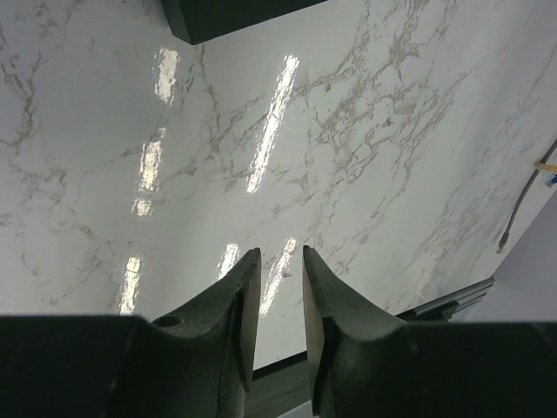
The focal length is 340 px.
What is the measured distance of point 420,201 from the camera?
14.72 inches

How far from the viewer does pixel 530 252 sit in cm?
79.0

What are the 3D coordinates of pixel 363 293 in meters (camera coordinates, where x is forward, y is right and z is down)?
(0.421, 0.099, 0.102)

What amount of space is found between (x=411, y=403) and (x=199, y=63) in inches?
6.48

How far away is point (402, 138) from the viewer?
0.289m

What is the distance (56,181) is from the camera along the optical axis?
15.5cm

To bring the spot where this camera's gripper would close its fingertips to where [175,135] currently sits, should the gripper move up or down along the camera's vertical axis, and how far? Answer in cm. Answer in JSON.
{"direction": "up", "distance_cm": 5.7}

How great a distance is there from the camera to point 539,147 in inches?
19.50

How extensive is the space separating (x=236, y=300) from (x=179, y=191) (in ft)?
0.398

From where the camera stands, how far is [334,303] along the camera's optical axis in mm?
86

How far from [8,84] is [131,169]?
0.058 metres

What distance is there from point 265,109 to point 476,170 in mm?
328

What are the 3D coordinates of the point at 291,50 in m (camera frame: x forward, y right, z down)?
(0.186, 0.004, -0.088)

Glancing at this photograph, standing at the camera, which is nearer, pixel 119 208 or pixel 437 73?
pixel 119 208

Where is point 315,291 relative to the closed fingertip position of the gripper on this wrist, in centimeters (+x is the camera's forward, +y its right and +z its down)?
(-5.3, 1.1, 0.4)

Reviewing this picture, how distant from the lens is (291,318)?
35.3 cm

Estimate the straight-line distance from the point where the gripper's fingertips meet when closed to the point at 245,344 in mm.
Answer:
54

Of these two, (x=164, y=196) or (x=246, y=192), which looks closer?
(x=164, y=196)

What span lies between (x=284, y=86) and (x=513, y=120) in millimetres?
339

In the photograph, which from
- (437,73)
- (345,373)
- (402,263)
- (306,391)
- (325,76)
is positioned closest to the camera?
(345,373)

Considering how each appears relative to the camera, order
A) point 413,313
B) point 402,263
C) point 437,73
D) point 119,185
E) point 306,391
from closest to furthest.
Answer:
point 119,185 → point 437,73 → point 402,263 → point 306,391 → point 413,313

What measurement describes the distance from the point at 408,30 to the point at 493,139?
234 mm

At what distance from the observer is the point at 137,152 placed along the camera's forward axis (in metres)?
0.169

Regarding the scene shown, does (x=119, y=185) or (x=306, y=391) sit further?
(x=306, y=391)

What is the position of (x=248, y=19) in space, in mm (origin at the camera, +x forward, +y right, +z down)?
(134, -14, -76)

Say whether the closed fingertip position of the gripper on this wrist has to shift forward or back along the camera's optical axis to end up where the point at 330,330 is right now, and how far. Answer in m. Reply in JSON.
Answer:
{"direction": "back", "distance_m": 0.079}

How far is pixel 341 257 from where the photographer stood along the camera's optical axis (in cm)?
34.1
